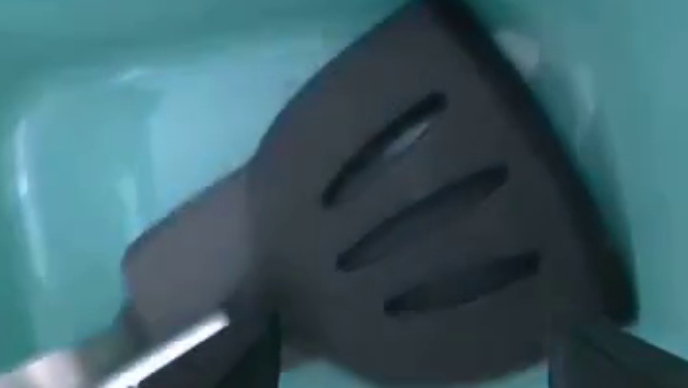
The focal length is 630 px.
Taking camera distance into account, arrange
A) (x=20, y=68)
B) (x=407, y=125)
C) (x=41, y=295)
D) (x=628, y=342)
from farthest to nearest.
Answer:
(x=41, y=295)
(x=20, y=68)
(x=407, y=125)
(x=628, y=342)

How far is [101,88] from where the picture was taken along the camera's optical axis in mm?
250

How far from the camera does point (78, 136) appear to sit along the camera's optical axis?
0.841 feet

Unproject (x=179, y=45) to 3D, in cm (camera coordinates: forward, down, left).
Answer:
(22.7, -5.2, 5.8)

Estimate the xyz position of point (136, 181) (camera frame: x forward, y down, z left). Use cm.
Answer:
(25.1, -0.5, 8.2)

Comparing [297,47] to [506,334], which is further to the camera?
[297,47]

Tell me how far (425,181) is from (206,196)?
0.076 m

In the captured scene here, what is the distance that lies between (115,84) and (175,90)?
0.088 ft

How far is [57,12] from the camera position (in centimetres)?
19.6

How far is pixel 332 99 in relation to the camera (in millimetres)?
198

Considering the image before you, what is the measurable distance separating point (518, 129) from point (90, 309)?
190 mm

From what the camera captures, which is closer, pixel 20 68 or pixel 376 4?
pixel 376 4

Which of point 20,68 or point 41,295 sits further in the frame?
point 41,295

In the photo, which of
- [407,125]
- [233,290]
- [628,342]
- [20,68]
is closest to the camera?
[628,342]

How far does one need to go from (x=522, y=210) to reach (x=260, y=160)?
0.086m

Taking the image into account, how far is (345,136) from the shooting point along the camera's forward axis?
0.198 metres

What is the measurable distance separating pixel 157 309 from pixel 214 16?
0.104 m

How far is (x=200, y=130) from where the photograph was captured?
239 millimetres

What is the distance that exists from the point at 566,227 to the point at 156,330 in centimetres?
14.7

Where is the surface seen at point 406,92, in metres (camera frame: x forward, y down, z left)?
(0.190, -0.030, -0.019)

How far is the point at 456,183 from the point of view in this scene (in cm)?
19.0

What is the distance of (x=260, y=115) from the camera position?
0.230 metres

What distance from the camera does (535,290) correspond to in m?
0.190
